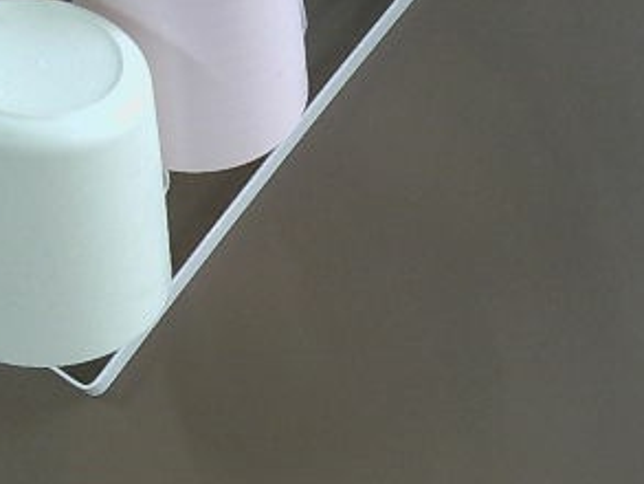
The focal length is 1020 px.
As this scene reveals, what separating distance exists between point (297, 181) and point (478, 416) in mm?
120

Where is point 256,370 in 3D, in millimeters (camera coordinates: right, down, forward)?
(-26, 50, 396)

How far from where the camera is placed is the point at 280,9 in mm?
306

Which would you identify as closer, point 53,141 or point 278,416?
point 53,141

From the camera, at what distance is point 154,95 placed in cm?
30.7

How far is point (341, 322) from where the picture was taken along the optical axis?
15.80 inches

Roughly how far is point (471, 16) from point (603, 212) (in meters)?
0.102

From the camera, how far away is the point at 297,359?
1.302 feet

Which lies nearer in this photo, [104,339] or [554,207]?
[104,339]

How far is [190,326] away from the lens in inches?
15.83

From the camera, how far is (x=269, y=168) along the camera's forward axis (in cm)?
41.7

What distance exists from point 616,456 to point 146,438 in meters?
0.180

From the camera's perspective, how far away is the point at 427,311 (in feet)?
1.320

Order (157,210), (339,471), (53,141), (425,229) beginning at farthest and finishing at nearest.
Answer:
(425,229), (339,471), (157,210), (53,141)

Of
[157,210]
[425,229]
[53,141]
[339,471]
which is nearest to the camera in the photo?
[53,141]

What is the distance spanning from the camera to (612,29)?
0.441m

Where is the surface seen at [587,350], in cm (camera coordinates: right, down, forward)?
(10.5, 4.3, 39.6)

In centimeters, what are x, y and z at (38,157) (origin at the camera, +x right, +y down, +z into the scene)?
(-6.9, -2.0, 25.9)

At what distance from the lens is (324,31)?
0.441 metres

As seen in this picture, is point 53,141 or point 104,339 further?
point 104,339

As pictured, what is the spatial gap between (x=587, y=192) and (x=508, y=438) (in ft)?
0.354

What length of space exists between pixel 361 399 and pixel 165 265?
114 mm

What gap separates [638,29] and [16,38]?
0.276 metres
